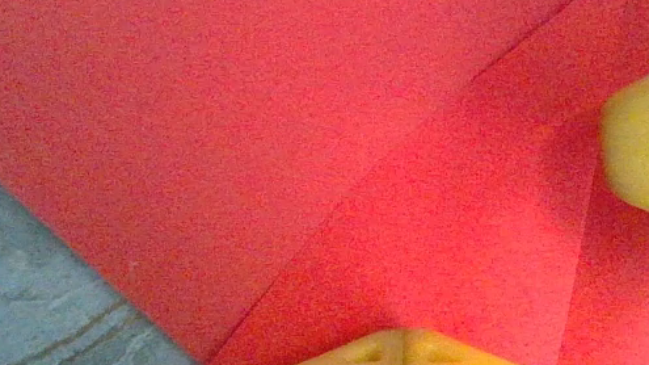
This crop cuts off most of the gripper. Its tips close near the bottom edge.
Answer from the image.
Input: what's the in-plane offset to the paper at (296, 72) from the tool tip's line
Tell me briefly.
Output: Shift it 0.6 inches left and 2.0 inches up.
